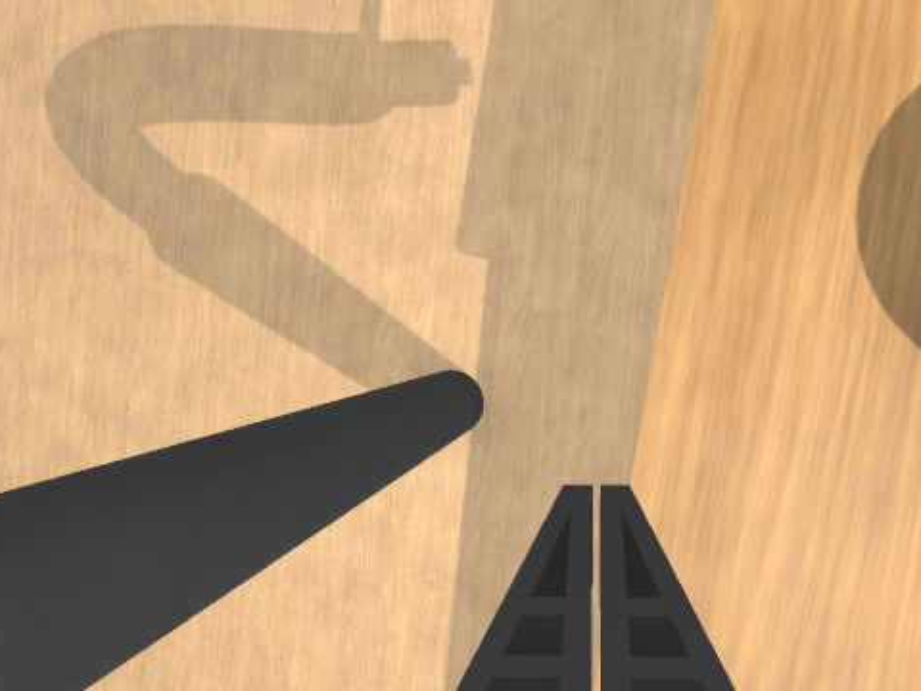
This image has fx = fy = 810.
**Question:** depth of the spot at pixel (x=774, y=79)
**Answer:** 236 millimetres.

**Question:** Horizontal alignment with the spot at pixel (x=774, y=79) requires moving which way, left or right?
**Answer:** Right.

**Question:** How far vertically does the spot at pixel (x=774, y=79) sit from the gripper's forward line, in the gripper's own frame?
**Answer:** Up 38 millimetres.

